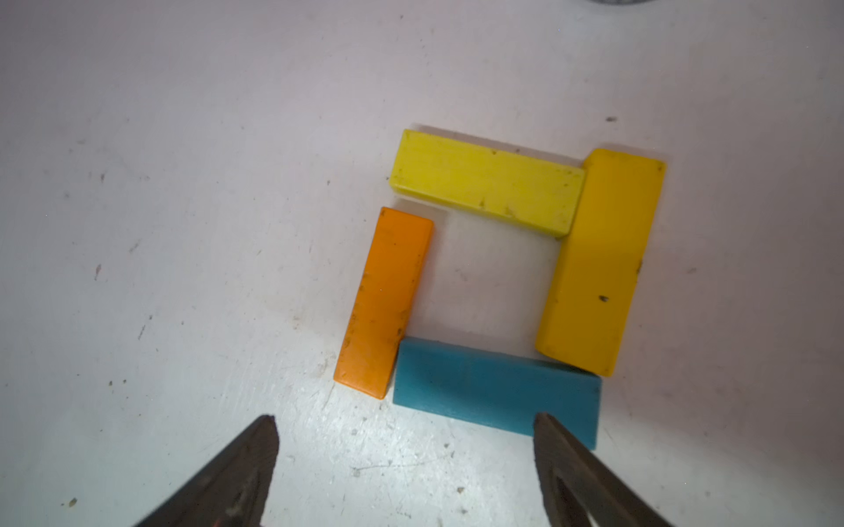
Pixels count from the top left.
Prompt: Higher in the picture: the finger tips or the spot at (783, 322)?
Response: the spot at (783, 322)

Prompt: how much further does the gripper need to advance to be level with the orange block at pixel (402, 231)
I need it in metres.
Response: 0.078 m

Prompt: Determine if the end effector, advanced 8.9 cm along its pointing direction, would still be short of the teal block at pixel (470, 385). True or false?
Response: false

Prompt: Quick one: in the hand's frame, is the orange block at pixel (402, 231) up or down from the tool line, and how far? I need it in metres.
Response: up: 0.034 m

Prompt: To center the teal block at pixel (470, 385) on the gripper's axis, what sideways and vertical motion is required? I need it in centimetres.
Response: right: 2.6 cm; down: 2.2 cm

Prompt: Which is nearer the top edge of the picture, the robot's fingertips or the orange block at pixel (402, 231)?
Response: the orange block at pixel (402, 231)

